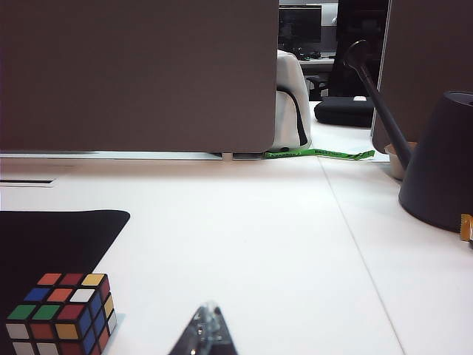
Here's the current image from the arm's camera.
Work out how far the cube at column 63, row 314 is from the camera's viewpoint.
10.1 inches.

Checking alignment with the cube at column 63, row 314: does the arm go left or right?
Left.

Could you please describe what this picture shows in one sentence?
The picture shows a white tabletop with a colorful puzzle cube beside a black mat on the left, a dark tapered object on the right, and gray panels with part of an office-like area behind them.

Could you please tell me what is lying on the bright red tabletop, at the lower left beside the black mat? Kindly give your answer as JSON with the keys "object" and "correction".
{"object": "a colorful puzzle cube", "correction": "The tabletop is white, not bright red."}

